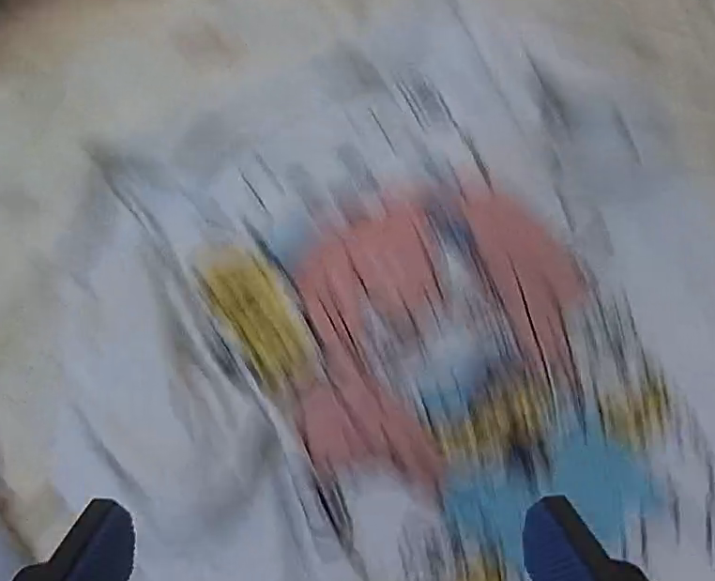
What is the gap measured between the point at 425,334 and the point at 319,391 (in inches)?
3.39

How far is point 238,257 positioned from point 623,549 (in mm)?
358

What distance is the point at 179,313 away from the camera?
42.8 centimetres

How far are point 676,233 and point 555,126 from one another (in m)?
0.149

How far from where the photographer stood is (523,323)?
412mm

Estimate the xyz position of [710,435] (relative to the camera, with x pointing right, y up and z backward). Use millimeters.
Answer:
(265, -102, -362)

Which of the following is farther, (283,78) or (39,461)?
(283,78)

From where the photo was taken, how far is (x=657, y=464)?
354mm

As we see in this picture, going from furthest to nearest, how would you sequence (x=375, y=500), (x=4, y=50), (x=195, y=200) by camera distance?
(x=4, y=50), (x=195, y=200), (x=375, y=500)

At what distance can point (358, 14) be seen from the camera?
1.947 ft

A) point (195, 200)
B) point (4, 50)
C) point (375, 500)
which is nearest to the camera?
point (375, 500)

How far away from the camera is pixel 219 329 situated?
42.0 cm

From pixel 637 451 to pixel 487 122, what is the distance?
12.48 inches

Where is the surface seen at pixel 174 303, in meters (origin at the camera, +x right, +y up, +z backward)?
(-0.142, -0.009, -0.434)

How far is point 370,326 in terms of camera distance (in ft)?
1.366

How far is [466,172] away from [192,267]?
0.244m

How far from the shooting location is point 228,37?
0.596 metres

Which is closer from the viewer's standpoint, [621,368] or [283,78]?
[621,368]

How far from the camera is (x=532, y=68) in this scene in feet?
1.765

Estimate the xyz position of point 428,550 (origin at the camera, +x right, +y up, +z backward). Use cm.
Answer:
(4.7, -16.4, -33.8)

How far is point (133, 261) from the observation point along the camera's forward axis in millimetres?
457

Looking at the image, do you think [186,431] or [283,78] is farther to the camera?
[283,78]

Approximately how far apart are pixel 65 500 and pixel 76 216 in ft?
0.850
